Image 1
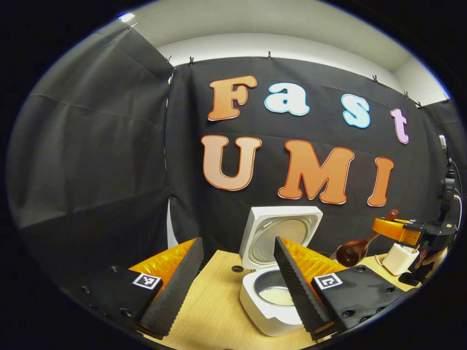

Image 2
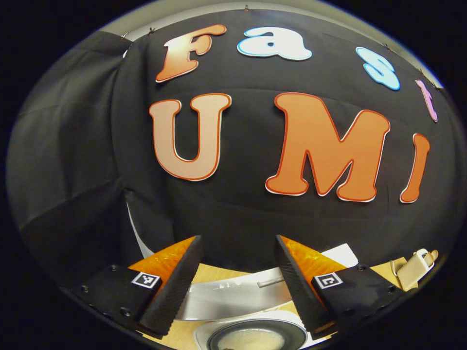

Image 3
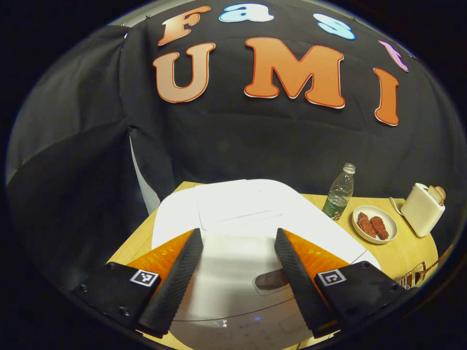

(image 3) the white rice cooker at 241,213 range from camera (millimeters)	201
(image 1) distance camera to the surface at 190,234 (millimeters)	907
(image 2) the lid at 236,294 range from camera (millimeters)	97
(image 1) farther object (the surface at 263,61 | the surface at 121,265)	surface at 263,61
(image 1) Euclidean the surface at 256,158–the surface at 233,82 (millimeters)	530
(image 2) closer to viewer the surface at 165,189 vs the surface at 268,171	surface at 268,171
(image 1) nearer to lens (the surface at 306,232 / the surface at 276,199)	surface at 306,232
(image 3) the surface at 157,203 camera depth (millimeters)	908
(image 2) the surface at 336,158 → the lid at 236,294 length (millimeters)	402
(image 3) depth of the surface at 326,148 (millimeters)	494
